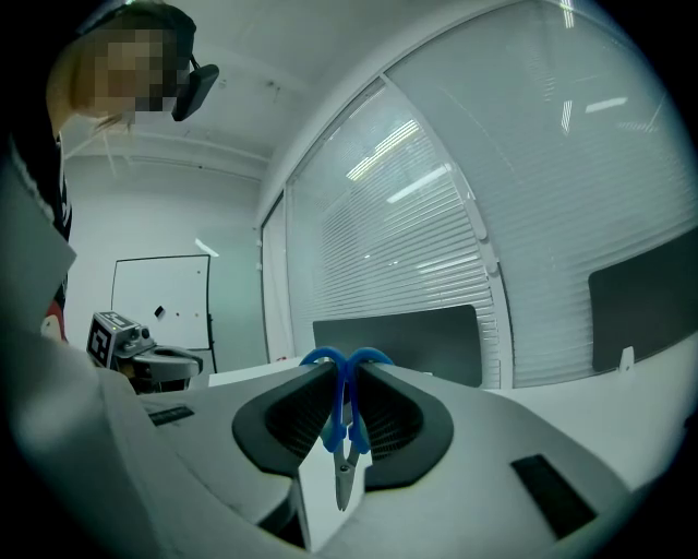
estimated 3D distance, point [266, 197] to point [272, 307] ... 1.39 meters
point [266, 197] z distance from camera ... 1.87 meters
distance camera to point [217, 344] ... 1.49 meters
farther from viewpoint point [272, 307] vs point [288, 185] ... point [272, 307]
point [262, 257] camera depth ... 2.04 meters
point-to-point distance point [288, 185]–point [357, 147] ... 0.94 meters
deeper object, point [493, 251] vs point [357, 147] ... point [357, 147]
